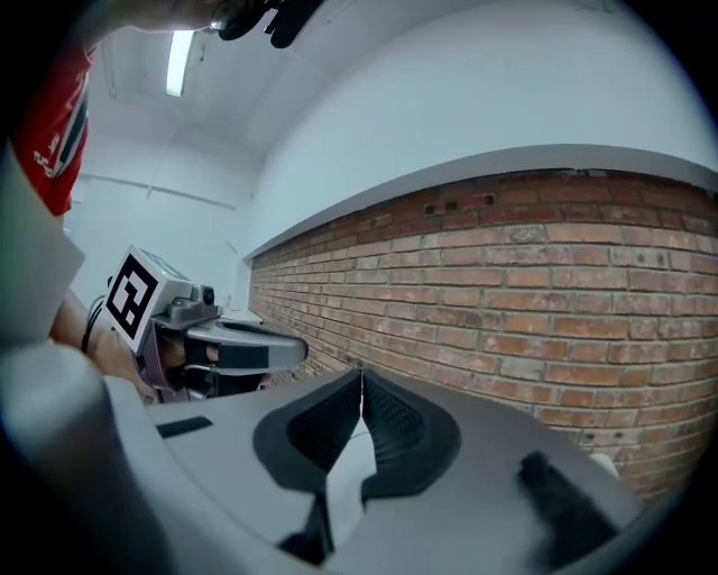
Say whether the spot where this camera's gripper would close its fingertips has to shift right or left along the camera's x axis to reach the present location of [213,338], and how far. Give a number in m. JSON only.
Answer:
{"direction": "left", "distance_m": 0.104}

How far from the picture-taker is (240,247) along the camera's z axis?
2051 millimetres

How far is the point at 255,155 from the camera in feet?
6.67

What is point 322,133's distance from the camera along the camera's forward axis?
2.907 feet

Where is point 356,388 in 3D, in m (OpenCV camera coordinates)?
(-0.003, 0.063, 0.097)

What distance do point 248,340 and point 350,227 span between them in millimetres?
764

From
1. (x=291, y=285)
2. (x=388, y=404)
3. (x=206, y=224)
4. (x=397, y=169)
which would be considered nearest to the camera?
(x=388, y=404)

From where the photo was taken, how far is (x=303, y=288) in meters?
1.04

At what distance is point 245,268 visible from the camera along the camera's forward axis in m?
2.08

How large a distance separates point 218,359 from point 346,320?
65.6cm

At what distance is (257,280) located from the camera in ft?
6.03

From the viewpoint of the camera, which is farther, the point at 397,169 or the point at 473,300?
the point at 397,169

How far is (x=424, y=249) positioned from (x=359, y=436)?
0.57 m

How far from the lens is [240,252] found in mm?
2030

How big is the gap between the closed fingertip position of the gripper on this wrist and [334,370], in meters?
0.76

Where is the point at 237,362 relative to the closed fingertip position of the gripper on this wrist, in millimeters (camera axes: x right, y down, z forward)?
(-90, 6, 4)

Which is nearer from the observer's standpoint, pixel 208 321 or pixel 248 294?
pixel 208 321

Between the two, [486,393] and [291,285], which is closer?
[486,393]

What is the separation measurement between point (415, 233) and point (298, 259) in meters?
0.84

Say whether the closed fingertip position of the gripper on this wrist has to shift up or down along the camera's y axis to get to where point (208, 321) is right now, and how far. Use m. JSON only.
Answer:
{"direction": "up", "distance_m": 0.020}

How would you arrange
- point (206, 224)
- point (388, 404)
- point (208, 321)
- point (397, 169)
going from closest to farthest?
point (388, 404) → point (208, 321) → point (397, 169) → point (206, 224)

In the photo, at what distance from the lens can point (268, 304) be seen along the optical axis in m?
1.46

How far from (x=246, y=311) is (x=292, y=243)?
131.6cm

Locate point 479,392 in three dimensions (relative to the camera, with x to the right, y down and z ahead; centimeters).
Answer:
(33.2, 29.3, 37.2)

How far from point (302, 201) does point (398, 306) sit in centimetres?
79.3

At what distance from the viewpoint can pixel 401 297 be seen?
0.58m

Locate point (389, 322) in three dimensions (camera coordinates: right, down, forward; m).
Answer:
(0.105, 0.128, 0.599)
